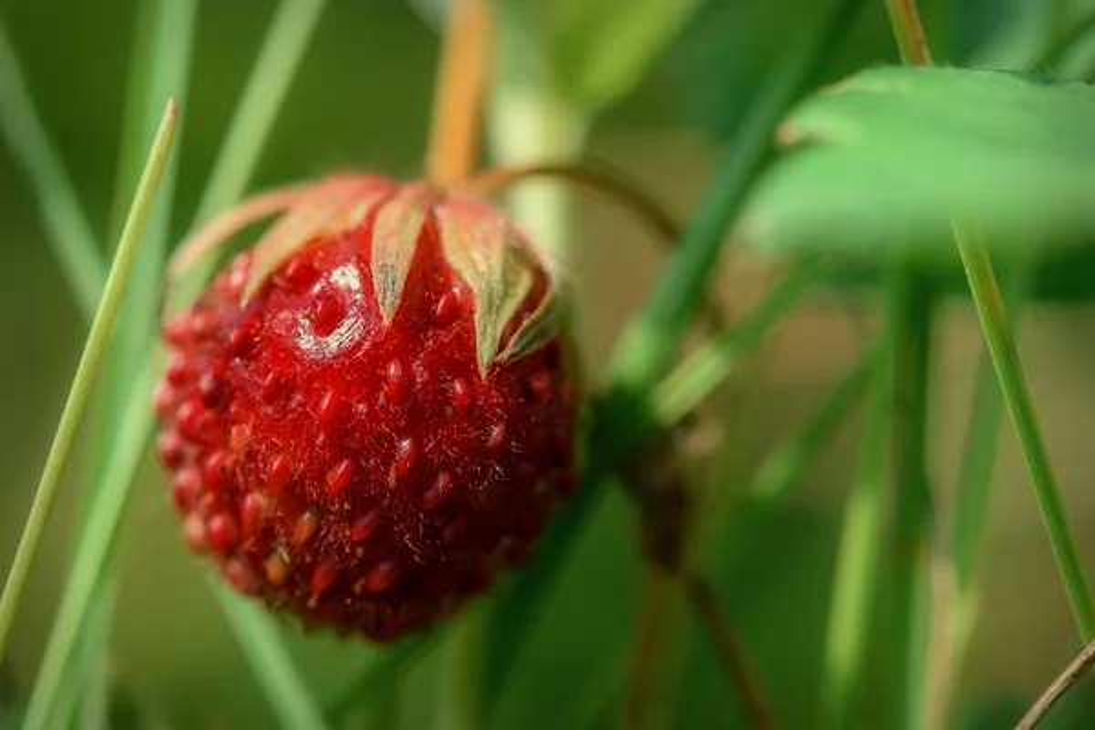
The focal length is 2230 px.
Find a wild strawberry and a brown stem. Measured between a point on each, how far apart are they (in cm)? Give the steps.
Wild strawberry: pixel (371, 407), depth ≈ 6.6 cm
Brown stem: pixel (601, 187), depth ≈ 7.9 cm
Gap in the image plane ≈ 1.0 cm
Depth gap = 7.9 − 6.6 = 1.3 cm
Total distance = √(gap in the image plane² + depth gap²) = √(1.0² + 1.3²) = 1.6 cm
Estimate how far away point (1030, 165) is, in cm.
5.0
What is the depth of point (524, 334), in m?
0.067
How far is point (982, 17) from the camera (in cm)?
9.6
